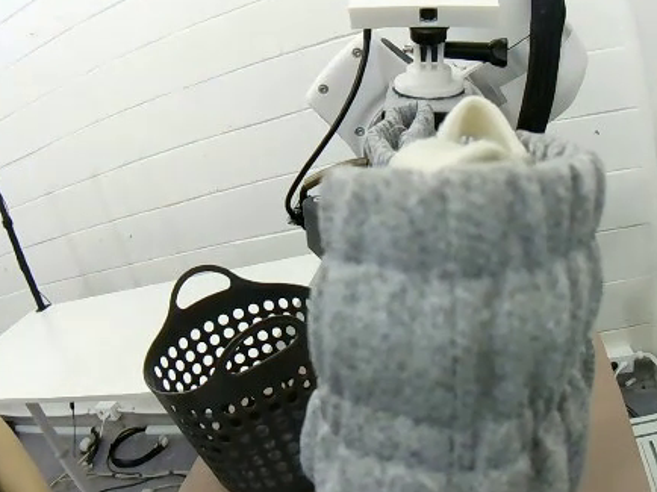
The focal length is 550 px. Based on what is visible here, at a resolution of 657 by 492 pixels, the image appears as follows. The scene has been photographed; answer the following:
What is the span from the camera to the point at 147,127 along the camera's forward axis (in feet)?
6.004

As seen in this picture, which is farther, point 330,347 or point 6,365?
point 6,365

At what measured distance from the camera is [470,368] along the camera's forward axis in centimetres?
6.1

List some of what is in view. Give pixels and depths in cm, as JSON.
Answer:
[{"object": "bunched waistband", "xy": [457, 373], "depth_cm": 6.1}]

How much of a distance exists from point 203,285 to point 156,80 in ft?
2.622

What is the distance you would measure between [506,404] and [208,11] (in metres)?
1.819

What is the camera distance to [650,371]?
1.607 m

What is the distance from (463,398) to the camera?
62mm

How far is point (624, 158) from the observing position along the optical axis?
1486 mm

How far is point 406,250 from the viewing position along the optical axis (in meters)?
0.061

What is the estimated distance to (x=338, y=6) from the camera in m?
1.578

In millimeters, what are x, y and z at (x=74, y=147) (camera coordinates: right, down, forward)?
(-968, -384, 1923)

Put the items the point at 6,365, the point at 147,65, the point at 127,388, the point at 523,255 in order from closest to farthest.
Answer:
the point at 523,255
the point at 127,388
the point at 6,365
the point at 147,65

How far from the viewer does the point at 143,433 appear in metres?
2.386

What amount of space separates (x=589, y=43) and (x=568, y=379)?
1.644 metres

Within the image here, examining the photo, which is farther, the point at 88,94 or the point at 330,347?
the point at 88,94

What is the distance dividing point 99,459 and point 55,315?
1027mm

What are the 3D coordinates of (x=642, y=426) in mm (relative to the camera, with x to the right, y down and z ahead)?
(473, 268, 701)
